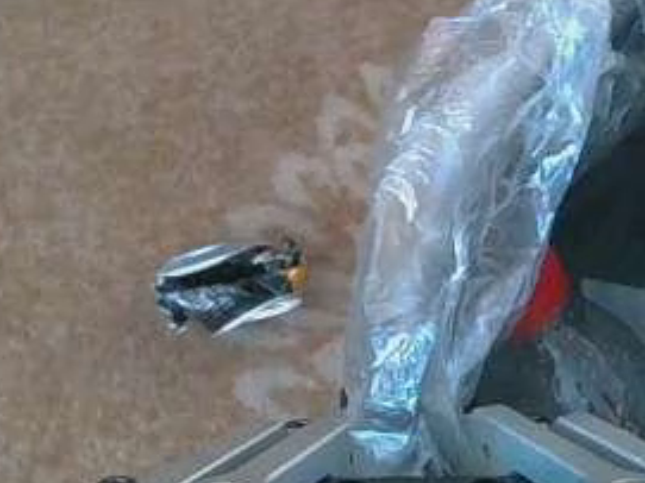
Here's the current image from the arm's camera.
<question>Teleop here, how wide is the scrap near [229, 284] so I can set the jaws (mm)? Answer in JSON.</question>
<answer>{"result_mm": 43}</answer>
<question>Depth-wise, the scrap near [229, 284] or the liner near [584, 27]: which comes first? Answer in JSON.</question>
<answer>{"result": "liner"}</answer>
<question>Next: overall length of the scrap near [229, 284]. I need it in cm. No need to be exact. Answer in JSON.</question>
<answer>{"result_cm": 8}</answer>
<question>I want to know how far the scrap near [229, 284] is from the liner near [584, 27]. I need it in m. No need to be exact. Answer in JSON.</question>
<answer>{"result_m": 0.34}</answer>
